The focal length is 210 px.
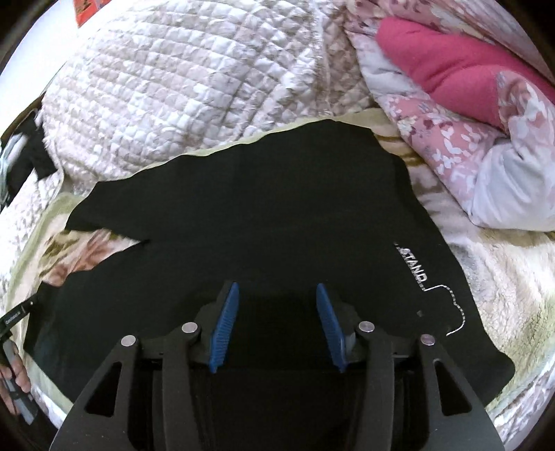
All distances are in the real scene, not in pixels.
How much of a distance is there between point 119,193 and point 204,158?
18.3 cm

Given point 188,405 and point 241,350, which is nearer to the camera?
point 188,405

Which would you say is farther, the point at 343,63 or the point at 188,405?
the point at 343,63

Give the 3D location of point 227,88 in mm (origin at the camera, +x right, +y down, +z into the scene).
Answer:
(-92, -273, 332)

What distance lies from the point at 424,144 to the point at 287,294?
24.3 centimetres

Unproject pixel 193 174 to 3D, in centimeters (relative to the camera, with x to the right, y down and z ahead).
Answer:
(-11.5, -8.1, 27.4)

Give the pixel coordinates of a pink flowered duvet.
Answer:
(461,139)

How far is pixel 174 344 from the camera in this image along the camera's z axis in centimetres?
6.5

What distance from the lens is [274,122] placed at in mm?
387

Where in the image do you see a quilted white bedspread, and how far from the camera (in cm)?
[180,90], 33.3 cm

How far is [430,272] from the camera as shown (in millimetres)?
109

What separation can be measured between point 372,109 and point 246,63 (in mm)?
262

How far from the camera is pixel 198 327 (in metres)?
0.077

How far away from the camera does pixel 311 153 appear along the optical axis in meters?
0.225

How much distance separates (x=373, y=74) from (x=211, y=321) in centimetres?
43.3

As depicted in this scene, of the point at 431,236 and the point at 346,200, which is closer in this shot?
the point at 431,236

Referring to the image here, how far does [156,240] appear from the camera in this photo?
20.7 cm

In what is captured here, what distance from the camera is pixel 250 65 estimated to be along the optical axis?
12.22 inches

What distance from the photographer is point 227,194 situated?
0.223 meters
